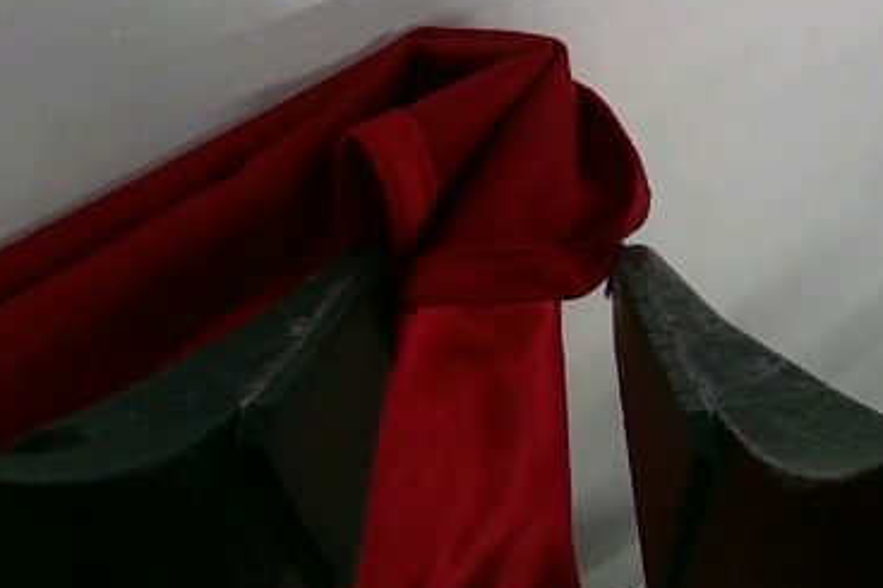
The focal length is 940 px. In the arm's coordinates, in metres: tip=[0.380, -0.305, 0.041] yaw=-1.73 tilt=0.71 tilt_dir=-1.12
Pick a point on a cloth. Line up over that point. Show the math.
Cloth: at (454, 152)
Where the gripper would land: (417, 184)
Offset right in the image ≈ -0.003 m
Offset up in the image ≈ 0.017 m
Image right, in the arm's axes = (cos(yaw), sin(yaw)) = (cos(-1.73), sin(-1.73)) = (-0.159, -0.987)
Image up, in the arm's axes = (-sin(yaw), cos(yaw)) = (0.987, -0.159)
Move = offset right · image right + offset up · image up = -0.003 · (-0.159, -0.987) + 0.017 · (0.987, -0.159) = (0.017, 0.000) m
New position = tip + move = (0.380, -0.305) + (0.017, 0.000) = (0.397, -0.305) m
Length of the move = √(0.017² + 0.000²) = 0.017 m
Lined up before the move (within 0.02 m)? 0.017 < 0.02, so yes
